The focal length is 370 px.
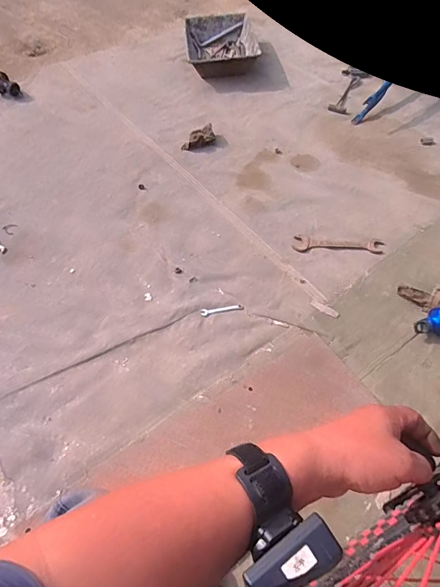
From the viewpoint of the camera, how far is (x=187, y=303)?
3.211 feet

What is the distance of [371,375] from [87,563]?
765 millimetres

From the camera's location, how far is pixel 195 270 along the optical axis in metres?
1.041

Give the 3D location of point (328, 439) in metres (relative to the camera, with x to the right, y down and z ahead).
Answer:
(0.090, 0.121, 0.306)

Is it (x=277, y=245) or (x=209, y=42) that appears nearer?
(x=277, y=245)

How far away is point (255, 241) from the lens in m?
1.088

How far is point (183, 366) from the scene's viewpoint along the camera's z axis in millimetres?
876

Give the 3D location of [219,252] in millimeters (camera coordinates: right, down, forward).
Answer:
(-2, -118, 1065)

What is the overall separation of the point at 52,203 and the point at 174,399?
76.8cm

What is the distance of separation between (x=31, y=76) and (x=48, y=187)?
0.720 meters

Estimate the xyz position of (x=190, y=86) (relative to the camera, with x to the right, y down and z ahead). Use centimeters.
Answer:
(-12.3, -86.6, 155.0)

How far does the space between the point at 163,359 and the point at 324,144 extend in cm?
96.7

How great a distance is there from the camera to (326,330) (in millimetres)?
917

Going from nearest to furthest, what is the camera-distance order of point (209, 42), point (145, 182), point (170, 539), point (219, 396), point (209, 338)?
point (170, 539), point (219, 396), point (209, 338), point (145, 182), point (209, 42)

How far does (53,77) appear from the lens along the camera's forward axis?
5.204 ft

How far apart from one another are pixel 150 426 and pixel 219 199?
0.714m

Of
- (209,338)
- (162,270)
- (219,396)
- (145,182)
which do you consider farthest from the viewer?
(145,182)

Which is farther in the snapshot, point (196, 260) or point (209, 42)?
point (209, 42)

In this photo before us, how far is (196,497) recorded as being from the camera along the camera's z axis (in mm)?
261

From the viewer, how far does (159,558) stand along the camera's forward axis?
0.234 metres

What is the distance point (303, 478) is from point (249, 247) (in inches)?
32.70

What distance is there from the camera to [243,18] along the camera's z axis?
169.6 cm

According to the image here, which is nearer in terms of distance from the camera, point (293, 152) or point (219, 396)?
point (219, 396)
